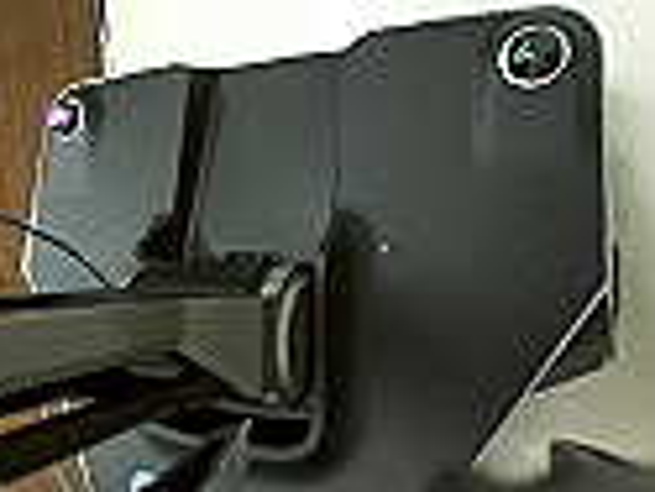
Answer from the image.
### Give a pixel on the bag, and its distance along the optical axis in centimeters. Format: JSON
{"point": null, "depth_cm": null}

### At which pixel can you see the plate, and how far away, in centimeters? Format: JSON
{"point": [411, 222], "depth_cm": 42}

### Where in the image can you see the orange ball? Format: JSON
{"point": null}

### Need depth of the surface at (175, 452) from the camera. I need it in centimeters. Roughly is fine. Format: JSON
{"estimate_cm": 47}

